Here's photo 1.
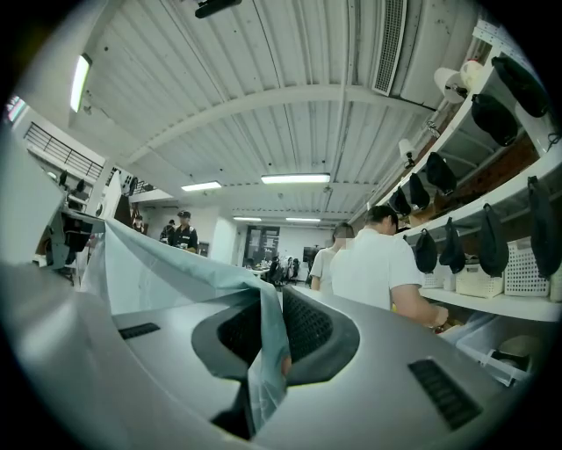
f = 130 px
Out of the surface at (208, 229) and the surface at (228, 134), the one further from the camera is the surface at (208, 229).
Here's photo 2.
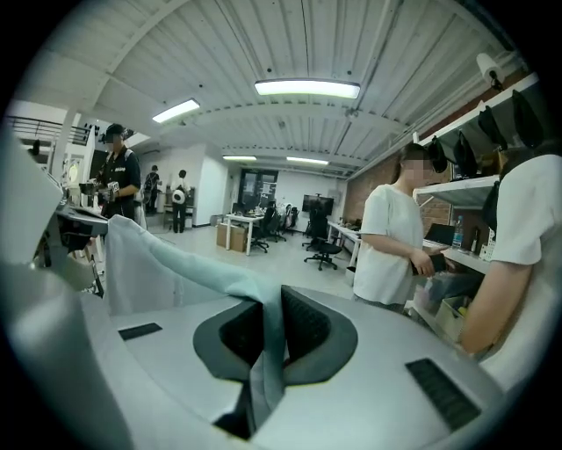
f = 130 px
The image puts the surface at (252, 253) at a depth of 2.7 m.
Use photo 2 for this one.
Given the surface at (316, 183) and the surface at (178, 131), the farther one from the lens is the surface at (316, 183).
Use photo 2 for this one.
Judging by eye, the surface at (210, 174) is 4.0 m from the camera.
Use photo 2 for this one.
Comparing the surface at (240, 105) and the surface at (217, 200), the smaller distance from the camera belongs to the surface at (240, 105).
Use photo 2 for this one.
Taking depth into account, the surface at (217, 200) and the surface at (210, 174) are 1.0 m apart.
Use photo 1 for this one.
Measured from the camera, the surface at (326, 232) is 5.1 m away.
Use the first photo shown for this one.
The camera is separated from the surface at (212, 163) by 2.5 m.
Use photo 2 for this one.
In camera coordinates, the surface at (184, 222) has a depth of 3.1 m.
